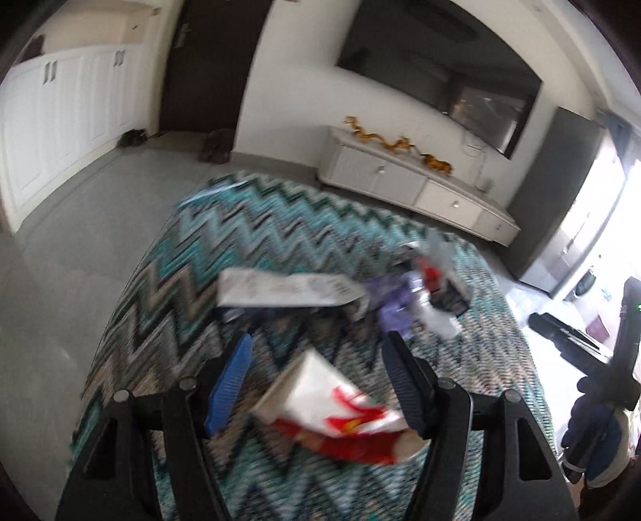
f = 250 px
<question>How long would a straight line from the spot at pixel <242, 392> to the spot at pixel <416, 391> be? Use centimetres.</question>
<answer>My estimate is 15 cm.</answer>
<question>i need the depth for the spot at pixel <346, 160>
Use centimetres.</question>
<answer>131 cm or so.</answer>
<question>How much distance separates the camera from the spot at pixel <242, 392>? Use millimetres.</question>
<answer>Maybe 173 mm.</answer>
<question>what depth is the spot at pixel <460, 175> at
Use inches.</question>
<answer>Maybe 65 in.</answer>
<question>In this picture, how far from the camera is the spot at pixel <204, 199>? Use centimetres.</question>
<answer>That's 33 cm.</answer>
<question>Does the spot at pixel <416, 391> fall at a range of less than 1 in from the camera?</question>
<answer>no</answer>
